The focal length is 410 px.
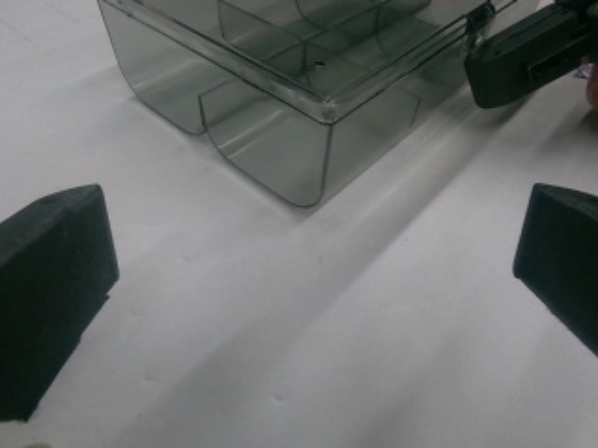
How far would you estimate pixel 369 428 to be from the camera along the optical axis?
0.109 metres

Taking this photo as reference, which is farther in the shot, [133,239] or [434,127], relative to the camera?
[434,127]

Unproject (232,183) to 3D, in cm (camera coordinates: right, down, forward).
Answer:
(-2.7, -1.6, 16.3)

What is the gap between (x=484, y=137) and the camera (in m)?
0.194

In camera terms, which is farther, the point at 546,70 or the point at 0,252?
the point at 546,70

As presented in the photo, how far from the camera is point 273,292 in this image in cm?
13.4

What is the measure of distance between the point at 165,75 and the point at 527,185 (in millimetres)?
159

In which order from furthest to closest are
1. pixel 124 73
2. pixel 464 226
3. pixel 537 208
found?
pixel 124 73, pixel 464 226, pixel 537 208

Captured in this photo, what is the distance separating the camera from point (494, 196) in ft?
0.554

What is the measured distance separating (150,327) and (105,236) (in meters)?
0.054

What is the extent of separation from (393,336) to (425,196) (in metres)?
0.065

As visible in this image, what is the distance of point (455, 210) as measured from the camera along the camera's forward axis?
0.163 meters

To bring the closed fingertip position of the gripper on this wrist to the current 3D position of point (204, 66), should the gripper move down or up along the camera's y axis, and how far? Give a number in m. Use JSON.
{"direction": "up", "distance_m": 0.050}

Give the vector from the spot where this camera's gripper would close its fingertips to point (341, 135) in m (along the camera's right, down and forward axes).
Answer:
(0.009, -0.023, 0.017)

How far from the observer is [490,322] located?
13.2 centimetres

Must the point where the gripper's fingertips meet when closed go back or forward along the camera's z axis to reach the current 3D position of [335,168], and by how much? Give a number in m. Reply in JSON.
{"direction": "forward", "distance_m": 0.031}

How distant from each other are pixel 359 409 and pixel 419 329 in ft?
0.106

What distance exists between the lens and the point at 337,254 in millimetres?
145

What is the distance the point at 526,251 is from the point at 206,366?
88 mm

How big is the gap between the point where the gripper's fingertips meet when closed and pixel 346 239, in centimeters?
4.5

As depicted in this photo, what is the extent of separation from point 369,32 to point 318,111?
0.156m

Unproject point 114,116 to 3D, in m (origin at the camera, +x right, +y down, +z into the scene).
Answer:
(-0.085, -0.050, 0.186)

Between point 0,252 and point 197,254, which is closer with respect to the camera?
point 0,252

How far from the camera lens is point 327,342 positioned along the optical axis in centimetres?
12.4

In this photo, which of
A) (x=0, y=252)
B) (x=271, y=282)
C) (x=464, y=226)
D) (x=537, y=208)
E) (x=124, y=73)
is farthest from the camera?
(x=124, y=73)

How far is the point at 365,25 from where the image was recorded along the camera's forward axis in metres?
0.250

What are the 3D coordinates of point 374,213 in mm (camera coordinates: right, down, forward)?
(29, -4, 158)
